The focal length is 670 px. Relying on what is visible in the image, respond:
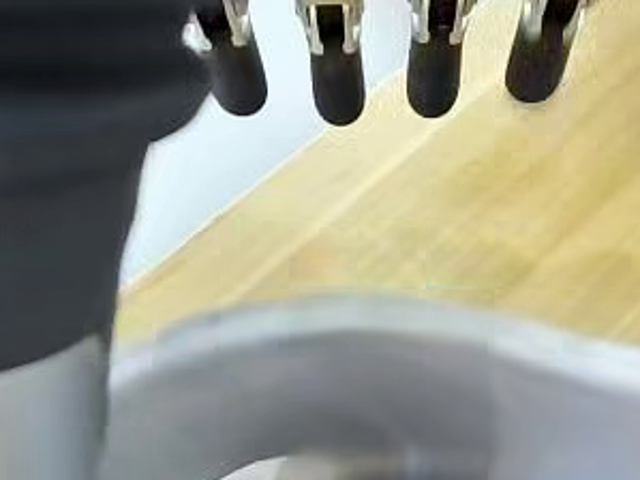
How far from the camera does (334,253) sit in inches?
12.20

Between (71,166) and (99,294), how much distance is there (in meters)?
0.014

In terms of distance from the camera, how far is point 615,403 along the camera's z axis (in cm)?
13.9

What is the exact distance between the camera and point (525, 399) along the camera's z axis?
149mm

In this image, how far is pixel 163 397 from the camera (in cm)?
16.4

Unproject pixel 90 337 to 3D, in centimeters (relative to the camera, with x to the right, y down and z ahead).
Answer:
(-2.1, 0.9, 6.6)

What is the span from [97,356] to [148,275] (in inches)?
12.79

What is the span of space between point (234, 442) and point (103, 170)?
0.132m

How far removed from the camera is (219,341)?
16.2 centimetres

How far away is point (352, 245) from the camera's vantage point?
1.010ft

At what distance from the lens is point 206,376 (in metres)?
0.164

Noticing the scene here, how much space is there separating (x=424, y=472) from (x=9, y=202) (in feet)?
0.457

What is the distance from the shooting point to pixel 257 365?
0.163m

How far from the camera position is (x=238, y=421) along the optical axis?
172mm

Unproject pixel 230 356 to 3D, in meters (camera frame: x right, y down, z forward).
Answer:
(-0.021, 0.027, 0.162)

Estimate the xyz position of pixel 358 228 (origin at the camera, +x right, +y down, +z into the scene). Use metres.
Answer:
(0.018, -0.006, 0.314)

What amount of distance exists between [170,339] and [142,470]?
0.034 metres
